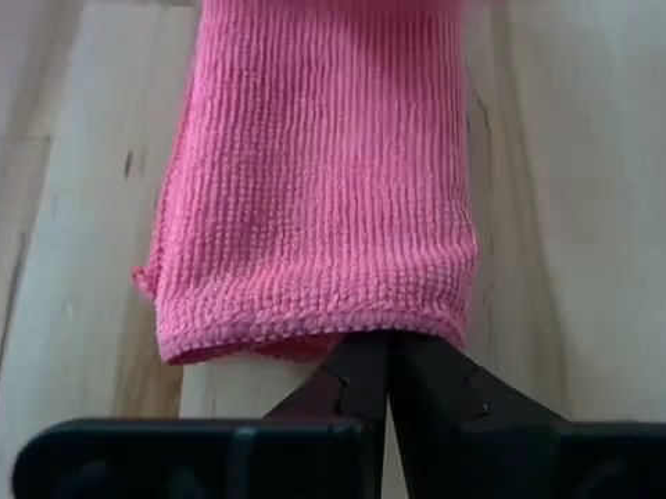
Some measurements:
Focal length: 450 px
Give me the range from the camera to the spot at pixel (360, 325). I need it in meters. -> Depth: 0.086 meters.
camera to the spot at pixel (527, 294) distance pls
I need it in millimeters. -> Looks like 121 millimeters.
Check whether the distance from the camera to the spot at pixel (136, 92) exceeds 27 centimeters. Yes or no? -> no
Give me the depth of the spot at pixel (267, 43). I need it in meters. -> 0.115 meters, roughly.
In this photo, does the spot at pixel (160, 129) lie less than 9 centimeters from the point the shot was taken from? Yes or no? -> no
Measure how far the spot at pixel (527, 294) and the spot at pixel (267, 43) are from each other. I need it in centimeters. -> It comes to 9.6 centimeters.
